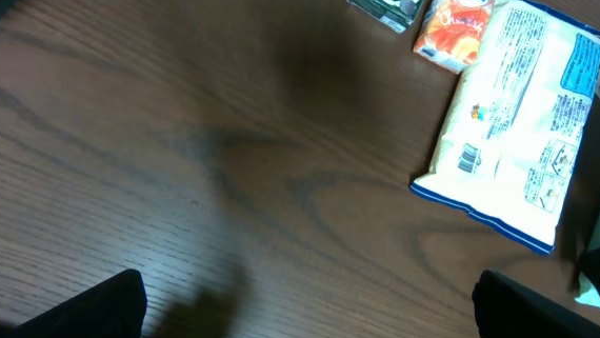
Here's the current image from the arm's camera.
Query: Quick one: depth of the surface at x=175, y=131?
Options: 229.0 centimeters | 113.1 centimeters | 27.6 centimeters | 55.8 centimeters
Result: 27.6 centimeters
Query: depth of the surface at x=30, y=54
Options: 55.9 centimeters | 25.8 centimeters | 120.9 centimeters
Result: 25.8 centimeters
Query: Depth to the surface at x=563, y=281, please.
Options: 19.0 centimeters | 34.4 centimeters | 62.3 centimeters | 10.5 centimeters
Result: 34.4 centimeters
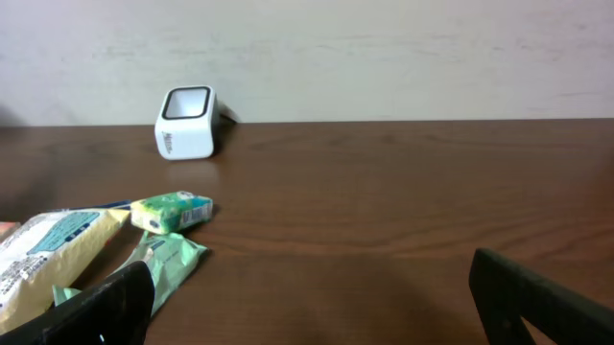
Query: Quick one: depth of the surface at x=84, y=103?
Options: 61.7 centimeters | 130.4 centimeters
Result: 61.7 centimeters
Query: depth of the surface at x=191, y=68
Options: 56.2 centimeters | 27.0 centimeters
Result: 56.2 centimeters
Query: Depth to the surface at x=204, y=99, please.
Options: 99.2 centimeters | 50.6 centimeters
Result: 50.6 centimeters
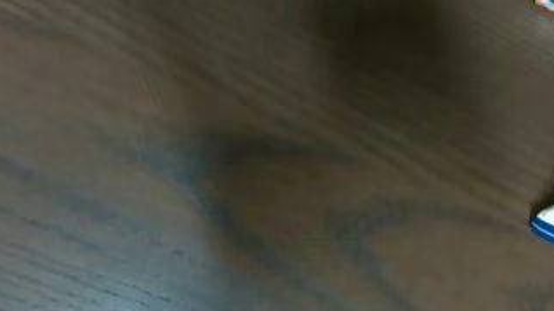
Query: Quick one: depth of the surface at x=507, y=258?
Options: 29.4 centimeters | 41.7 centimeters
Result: 29.4 centimeters
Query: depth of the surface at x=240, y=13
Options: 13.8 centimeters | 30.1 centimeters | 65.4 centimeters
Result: 30.1 centimeters
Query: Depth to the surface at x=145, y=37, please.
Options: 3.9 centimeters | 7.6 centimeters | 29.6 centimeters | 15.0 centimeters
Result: 29.6 centimeters
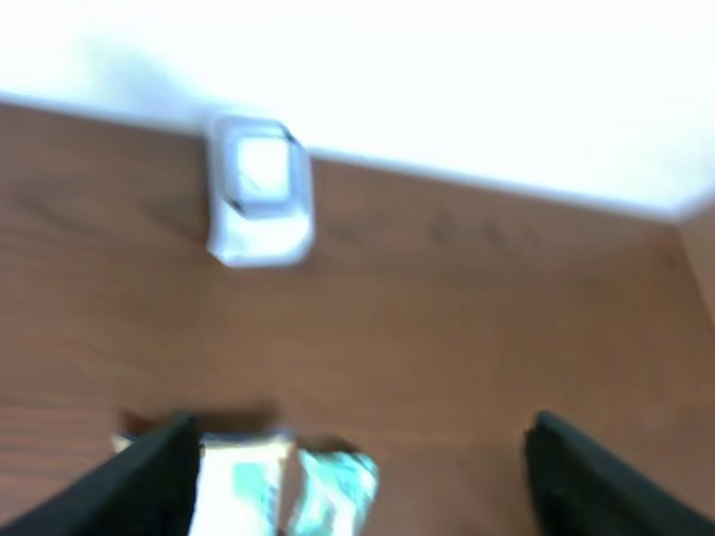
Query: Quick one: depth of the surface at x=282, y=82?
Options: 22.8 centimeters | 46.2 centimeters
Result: 46.2 centimeters
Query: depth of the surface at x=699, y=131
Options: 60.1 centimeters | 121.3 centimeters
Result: 60.1 centimeters
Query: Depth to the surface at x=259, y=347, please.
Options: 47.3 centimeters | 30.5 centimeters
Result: 47.3 centimeters
